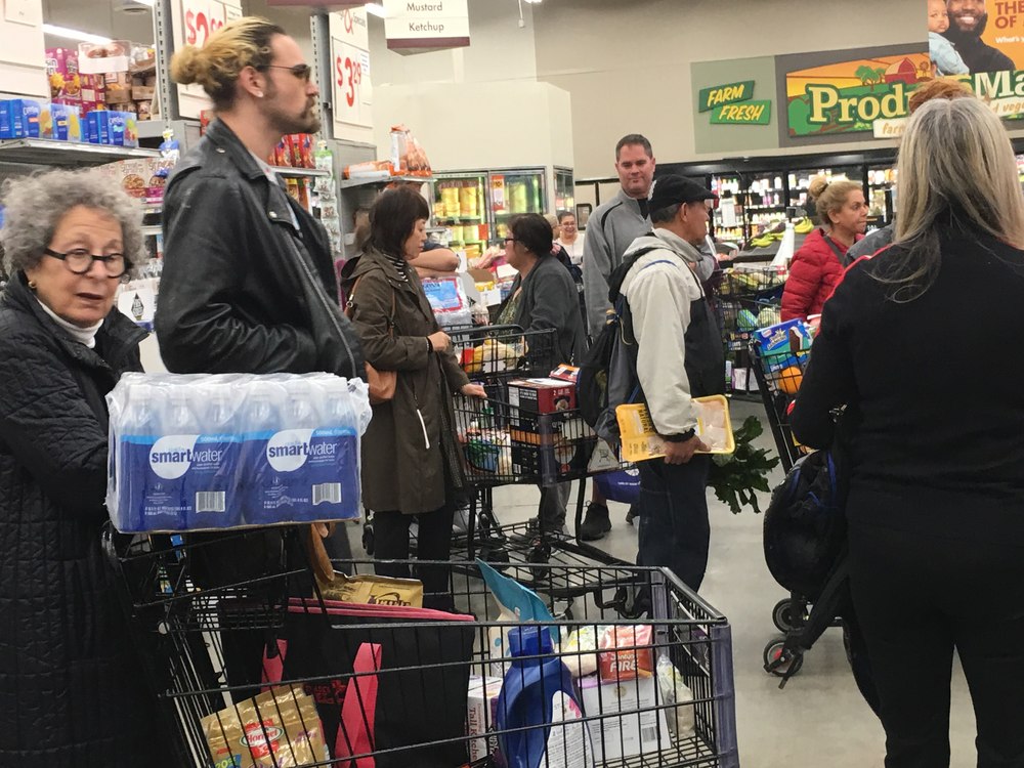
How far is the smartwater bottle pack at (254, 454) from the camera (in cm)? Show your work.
Endpoints: (107, 456), (360, 456)
Actual size: about 34.0 cm
Size in pixels = 360 - 107 = 253 px
Focal length: about 1100 px
Depth = focal length * actual size / size in pixels = 1100 * 34.0 / 253 = 147.8 cm
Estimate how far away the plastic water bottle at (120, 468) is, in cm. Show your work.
Endpoints: (135, 372), (120, 533)
Actual size: about 21.3 cm
Size in pixels = sqrt((135 - 120)^2 + (533 - 372)^2) = 162 px
Depth = focal length * actual size / size in pixels = 1100 * 21.3 / 162 = 144.6 cm
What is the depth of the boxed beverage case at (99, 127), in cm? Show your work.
Endpoints: (97, 110), (97, 144)
Actual size: about 14.6 cm
Size in pixels = 144 - 110 = 34 px
Depth = focal length * actual size / size in pixels = 1100 * 14.6 / 34 = 472.4 cm
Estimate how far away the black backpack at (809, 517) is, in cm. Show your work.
Endpoints: (813, 451), (813, 602)
Actual size: about 36.8 cm
Size in pixels = 602 - 451 = 151 px
Depth = focal length * actual size / size in pixels = 1100 * 36.8 / 151 = 268.1 cm
